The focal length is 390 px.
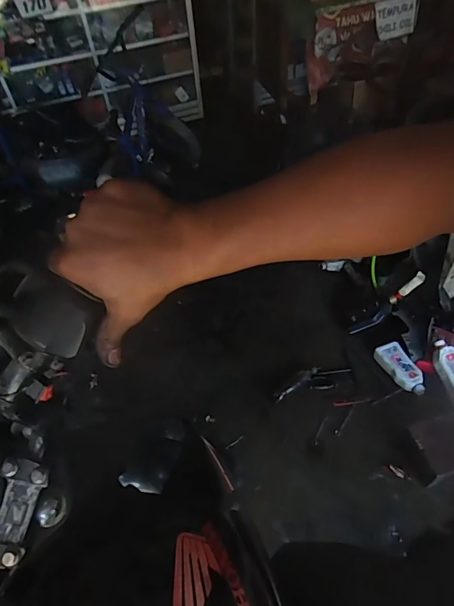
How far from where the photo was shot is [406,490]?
1.181m

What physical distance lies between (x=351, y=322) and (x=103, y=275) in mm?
1419

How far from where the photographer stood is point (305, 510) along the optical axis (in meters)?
1.156

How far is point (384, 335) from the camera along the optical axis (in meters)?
1.546

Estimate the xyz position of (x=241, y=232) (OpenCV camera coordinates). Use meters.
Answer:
(0.010, -0.051, 0.282)

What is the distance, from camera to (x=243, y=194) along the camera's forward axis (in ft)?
0.977

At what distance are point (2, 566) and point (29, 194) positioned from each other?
2351 mm

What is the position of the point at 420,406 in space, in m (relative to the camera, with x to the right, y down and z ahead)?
(0.659, 0.352, 1.321)

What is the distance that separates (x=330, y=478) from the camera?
1.225m

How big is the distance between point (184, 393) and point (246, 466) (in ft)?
1.086

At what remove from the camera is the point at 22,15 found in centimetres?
217.6

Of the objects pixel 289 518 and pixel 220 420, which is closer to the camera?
pixel 289 518

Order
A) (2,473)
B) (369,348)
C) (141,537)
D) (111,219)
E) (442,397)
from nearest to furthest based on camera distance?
(111,219), (2,473), (141,537), (442,397), (369,348)

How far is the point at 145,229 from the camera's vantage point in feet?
0.931

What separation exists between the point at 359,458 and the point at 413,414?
0.244 metres

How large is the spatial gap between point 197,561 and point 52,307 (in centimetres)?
29.1

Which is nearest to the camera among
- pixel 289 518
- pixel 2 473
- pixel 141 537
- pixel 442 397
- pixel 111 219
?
pixel 111 219

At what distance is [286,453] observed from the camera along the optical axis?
127.2cm

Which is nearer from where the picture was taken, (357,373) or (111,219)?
(111,219)

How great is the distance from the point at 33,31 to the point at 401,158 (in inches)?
109.36

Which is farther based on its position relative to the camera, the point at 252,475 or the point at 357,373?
the point at 357,373

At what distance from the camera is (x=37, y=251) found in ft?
7.701

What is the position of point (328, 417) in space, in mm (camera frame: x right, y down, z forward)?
(355, 400, 1354)
